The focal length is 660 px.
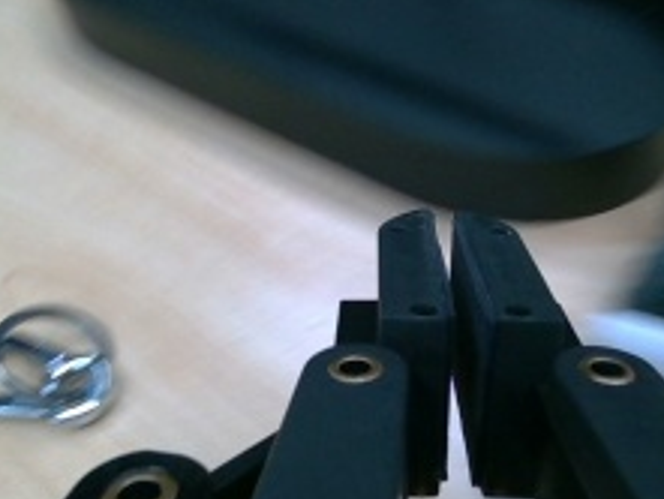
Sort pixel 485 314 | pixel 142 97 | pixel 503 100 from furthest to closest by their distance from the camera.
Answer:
pixel 142 97 → pixel 503 100 → pixel 485 314

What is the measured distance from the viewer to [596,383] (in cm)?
6.8

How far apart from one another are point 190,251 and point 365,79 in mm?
101

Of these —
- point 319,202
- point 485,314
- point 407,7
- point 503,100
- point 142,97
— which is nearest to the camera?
point 485,314

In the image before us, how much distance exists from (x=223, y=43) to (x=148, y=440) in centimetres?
17.8

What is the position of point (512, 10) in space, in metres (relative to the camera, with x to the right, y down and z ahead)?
(0.080, -0.105, 0.280)

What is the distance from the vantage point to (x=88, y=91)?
0.899 feet

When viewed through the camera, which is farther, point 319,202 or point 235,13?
point 235,13

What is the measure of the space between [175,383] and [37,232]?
0.266 ft

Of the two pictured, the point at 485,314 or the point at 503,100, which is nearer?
the point at 485,314

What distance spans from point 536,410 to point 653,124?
0.19 meters

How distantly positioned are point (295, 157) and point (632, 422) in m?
0.18

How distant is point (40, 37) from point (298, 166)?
155 millimetres

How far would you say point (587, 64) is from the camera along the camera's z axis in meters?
0.25

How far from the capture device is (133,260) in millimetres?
213

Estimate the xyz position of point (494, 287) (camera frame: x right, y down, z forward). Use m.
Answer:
(0.021, 0.005, 0.082)

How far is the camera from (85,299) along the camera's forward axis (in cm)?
20.5

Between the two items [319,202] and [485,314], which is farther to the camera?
[319,202]

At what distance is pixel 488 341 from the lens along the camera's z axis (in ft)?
0.25

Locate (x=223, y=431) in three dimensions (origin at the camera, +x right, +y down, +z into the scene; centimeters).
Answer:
(-2.7, 4.7, 17.2)

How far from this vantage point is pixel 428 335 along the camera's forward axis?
78 millimetres

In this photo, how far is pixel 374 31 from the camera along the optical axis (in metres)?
0.28

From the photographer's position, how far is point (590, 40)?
0.26 meters
